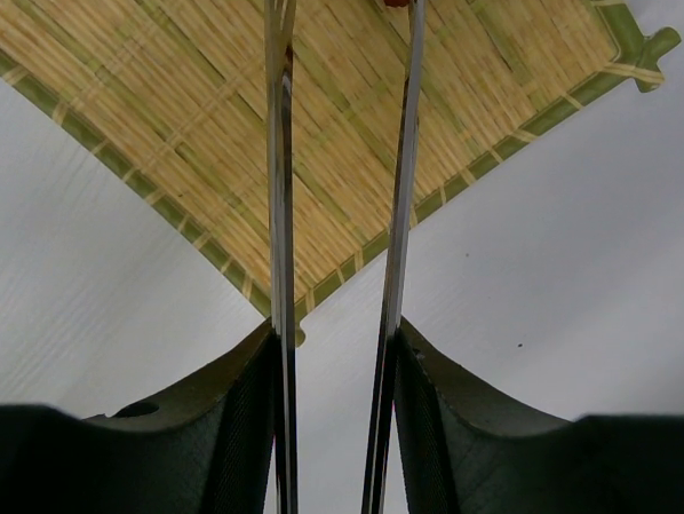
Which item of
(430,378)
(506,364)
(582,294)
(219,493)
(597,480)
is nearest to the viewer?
(597,480)

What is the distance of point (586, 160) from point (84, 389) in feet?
1.031

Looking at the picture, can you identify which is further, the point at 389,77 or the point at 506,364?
the point at 506,364

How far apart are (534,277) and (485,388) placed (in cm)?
18.7

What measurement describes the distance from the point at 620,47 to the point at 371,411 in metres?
0.237

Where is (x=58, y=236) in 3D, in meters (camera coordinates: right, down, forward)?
(-0.143, -0.010, 0.226)

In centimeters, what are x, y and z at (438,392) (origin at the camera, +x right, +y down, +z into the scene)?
(1.8, 2.5, 8.4)

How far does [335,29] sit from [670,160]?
7.17 inches

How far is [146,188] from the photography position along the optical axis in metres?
0.208

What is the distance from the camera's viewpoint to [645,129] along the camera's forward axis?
21.9cm

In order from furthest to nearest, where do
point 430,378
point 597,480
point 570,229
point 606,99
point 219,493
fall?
point 570,229 > point 606,99 > point 430,378 > point 219,493 > point 597,480

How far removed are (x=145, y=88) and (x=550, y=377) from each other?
28.6 cm

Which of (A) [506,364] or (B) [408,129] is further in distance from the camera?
(A) [506,364]

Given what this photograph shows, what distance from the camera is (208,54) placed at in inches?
7.43

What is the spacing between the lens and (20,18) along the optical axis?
172mm

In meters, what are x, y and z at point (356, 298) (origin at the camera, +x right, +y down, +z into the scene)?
(0.008, 0.023, 0.254)

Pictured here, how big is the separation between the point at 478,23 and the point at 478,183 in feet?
0.241

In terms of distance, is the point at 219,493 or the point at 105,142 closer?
the point at 219,493

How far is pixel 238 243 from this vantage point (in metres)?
0.223

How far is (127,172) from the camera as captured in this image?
20.4cm

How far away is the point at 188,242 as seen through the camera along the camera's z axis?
0.232 meters

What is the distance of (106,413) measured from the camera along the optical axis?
11.14 inches

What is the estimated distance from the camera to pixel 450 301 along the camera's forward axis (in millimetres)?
259
